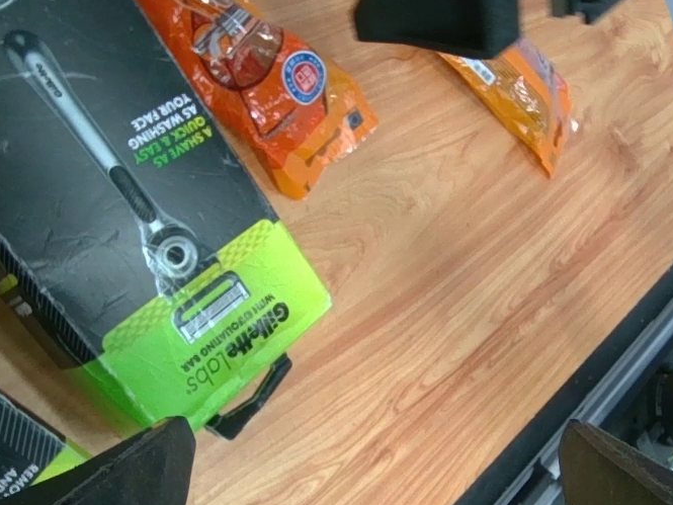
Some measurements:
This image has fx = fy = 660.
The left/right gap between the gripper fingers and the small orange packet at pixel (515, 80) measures 3 inches to the right.
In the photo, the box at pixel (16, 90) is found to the left of the gripper.
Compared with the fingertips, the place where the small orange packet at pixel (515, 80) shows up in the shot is higher.
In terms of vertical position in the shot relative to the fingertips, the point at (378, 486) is further down.
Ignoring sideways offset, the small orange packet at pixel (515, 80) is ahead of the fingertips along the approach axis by 13 inches.
